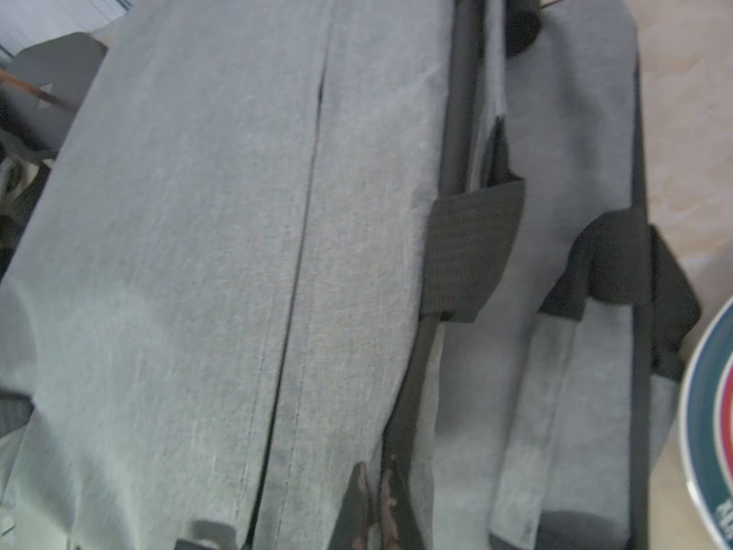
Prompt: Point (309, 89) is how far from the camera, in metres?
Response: 0.139 metres.

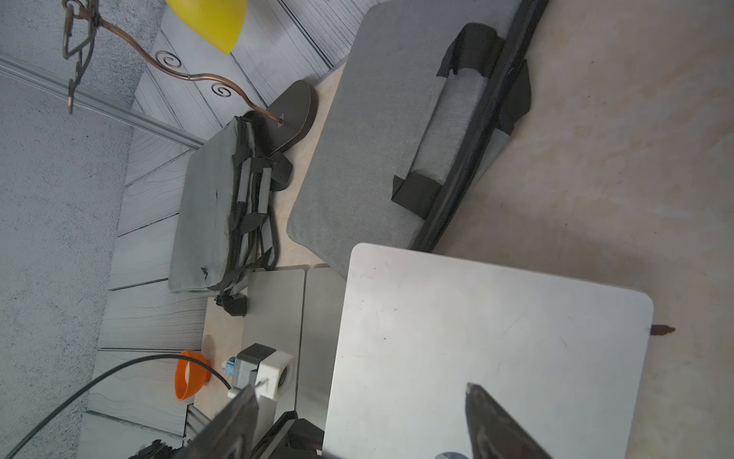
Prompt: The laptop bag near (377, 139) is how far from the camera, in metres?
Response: 0.343 metres.

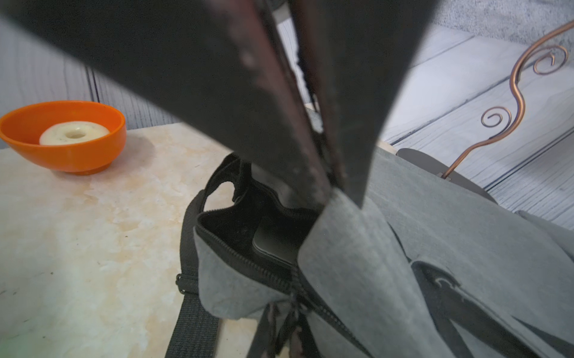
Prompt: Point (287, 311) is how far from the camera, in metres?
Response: 0.082 metres.

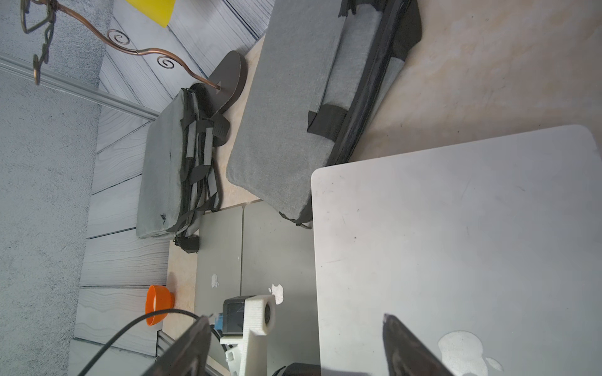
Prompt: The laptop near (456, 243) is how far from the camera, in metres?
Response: 0.152 metres.

